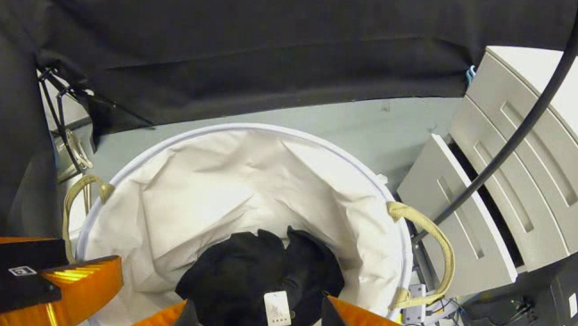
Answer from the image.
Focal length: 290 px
> Of the two, point (88, 29) and point (92, 112), which one is farther back?
point (92, 112)
> Roughly how far is point (311, 51) from point (92, 112) in the actual scene in centimetres? Roughly is fine. Leave out the unit.
87
> What's the camera's distance to point (36, 35) in centimetres? Roughly is fine. Leave out the unit.
53
> Pick the nearer of point (311, 51) and point (430, 93).
point (311, 51)
> Is the camera more than 300 cm away from point (354, 82)? (yes/no)
no
> Along the viewing direction, how far away is point (472, 269) in centimetres? Roughly is fine. Leave out the unit.
58
